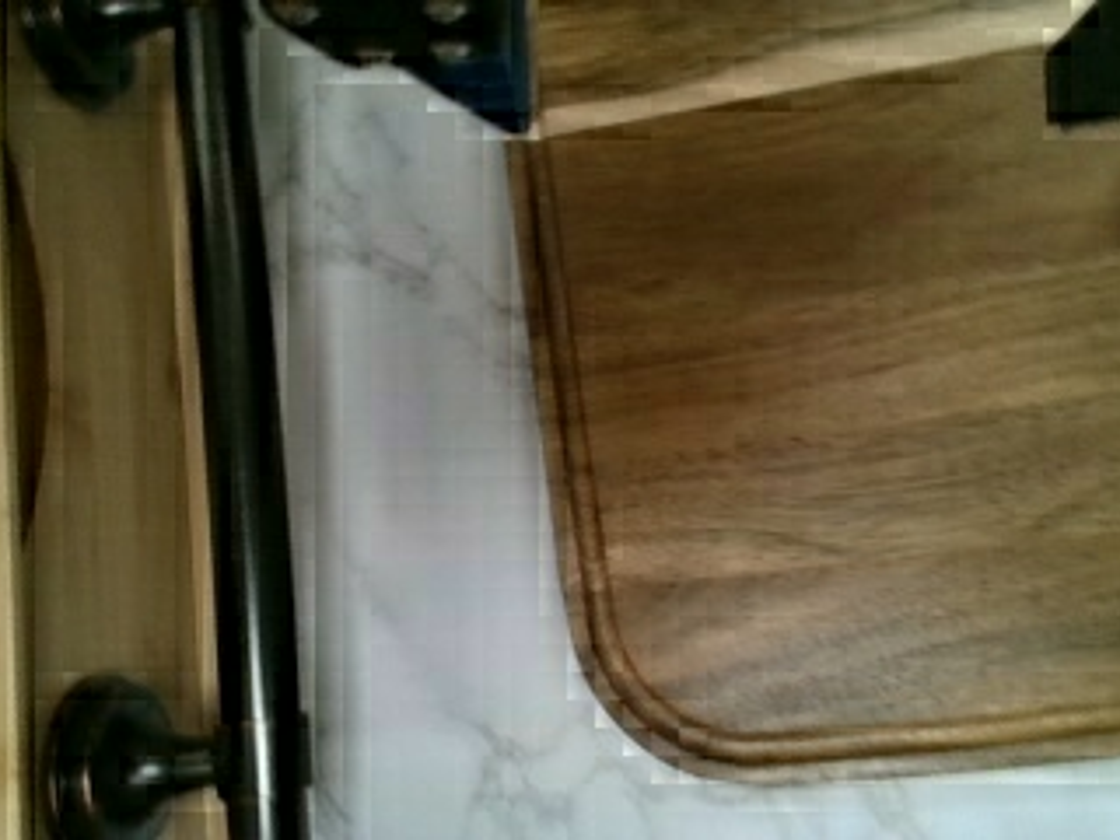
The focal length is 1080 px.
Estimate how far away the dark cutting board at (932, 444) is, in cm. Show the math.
Real span ≈ 22.2 cm
Edge pixels: (898, 78), (963, 765)
Span in the image = √((963 - 898)² + (765 - 78)²) = 690 px
Depth = focal length · real span / span in the image = 1080 · 22.2 / 690 = 34.7 cm
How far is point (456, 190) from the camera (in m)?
0.395
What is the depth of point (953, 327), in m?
0.347
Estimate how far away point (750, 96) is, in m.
0.372
